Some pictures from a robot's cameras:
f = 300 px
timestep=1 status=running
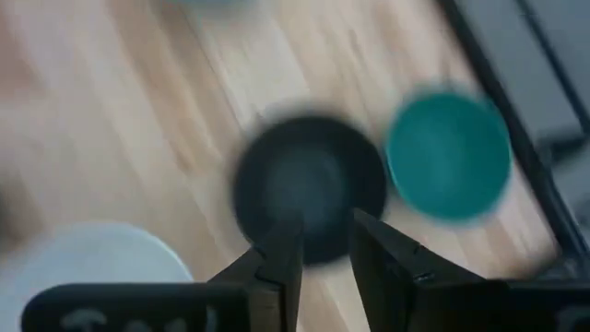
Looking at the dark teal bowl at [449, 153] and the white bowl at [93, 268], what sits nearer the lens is the white bowl.
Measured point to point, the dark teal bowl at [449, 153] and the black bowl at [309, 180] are 0.168 m apart.
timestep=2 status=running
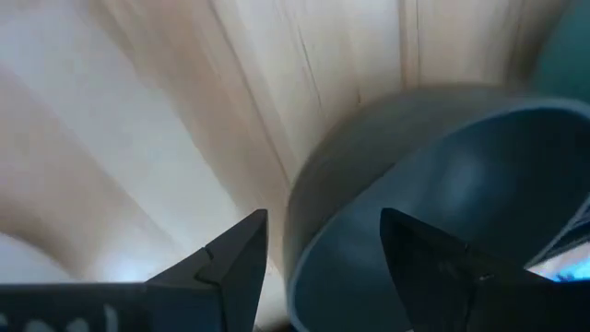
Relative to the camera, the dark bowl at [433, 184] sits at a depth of 0.190 m.
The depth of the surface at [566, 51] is 0.157 m.
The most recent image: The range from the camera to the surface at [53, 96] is 0.117 m.
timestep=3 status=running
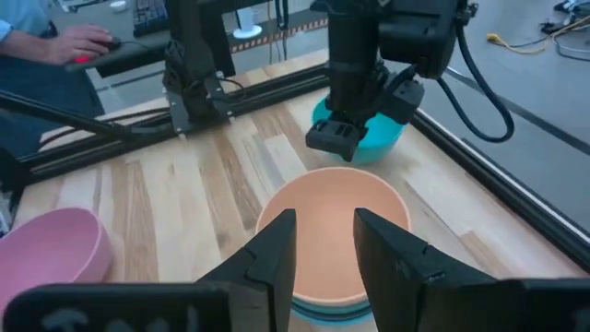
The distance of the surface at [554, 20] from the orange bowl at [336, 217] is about 3.460 m.
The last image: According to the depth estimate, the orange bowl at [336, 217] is 0.382 m from the camera.
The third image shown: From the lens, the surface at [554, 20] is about 2.631 m away.
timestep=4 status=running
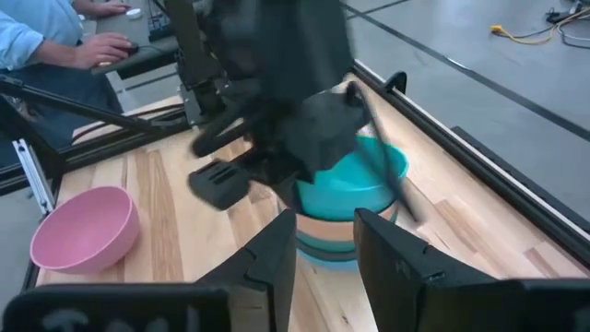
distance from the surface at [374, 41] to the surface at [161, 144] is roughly 2.586 m
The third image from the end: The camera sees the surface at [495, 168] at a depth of 0.171 m.
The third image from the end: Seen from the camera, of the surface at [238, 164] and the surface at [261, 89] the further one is the surface at [238, 164].
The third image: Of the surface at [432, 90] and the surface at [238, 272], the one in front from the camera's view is the surface at [238, 272].
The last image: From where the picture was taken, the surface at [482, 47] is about 2.436 m away.
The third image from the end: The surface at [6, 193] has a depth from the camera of 0.134 m.
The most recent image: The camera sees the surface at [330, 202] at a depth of 0.277 m.
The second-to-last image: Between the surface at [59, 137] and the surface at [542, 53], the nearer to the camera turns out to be the surface at [59, 137].
